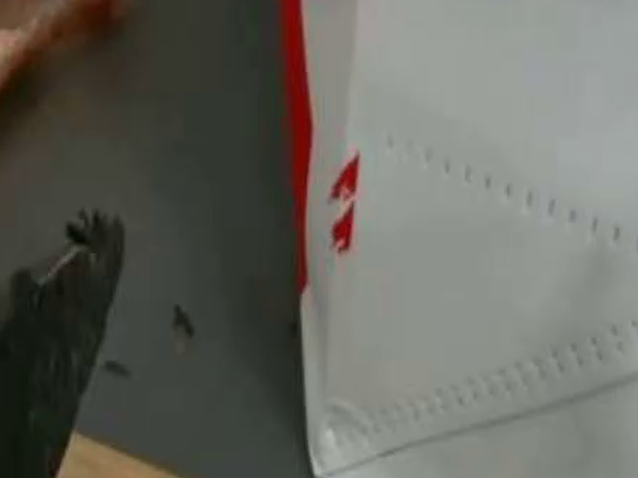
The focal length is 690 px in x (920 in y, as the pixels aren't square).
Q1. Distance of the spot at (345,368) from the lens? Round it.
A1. 8 in

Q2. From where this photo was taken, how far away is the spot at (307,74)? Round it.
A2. 7 in

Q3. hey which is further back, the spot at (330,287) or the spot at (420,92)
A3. the spot at (330,287)

